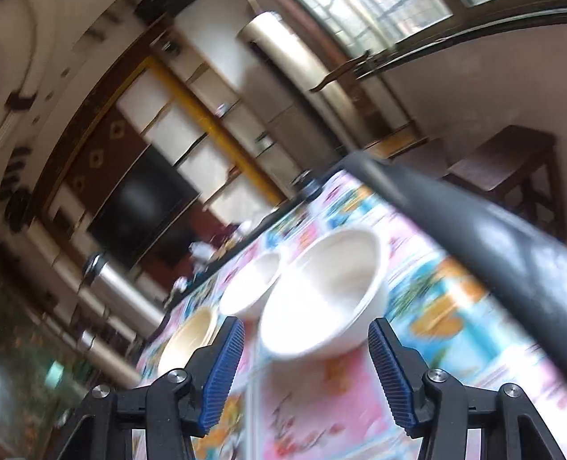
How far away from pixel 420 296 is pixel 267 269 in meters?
0.273

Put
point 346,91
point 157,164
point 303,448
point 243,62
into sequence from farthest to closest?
point 157,164
point 243,62
point 346,91
point 303,448

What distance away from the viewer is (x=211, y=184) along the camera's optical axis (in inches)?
97.44

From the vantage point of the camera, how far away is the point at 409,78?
117.9 centimetres

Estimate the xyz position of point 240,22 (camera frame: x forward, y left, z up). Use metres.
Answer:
(1.852, 0.402, 1.797)

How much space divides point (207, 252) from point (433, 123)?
2.125 metres

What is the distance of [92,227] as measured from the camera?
2377 mm

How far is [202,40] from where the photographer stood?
187.9 centimetres

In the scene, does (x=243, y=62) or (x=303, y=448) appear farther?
(x=243, y=62)

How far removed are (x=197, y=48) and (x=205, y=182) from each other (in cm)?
125.0

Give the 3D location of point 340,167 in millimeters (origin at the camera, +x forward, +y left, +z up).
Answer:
(659, -140, 158)

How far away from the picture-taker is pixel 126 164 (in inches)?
90.50

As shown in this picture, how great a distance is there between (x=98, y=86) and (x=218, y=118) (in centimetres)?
130.7

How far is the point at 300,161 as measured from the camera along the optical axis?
90.72 inches

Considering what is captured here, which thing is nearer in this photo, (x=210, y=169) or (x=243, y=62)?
(x=243, y=62)

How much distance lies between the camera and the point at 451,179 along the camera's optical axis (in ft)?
2.838

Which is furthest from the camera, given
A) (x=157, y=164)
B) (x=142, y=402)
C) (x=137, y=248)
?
(x=137, y=248)

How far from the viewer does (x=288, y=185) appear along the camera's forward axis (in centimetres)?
244.0

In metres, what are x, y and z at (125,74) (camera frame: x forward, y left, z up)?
(1.923, 1.474, 1.457)

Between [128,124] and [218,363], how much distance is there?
2.780 m

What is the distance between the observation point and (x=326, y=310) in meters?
0.289

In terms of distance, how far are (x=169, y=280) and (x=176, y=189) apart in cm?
105.7

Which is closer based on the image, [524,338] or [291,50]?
[524,338]
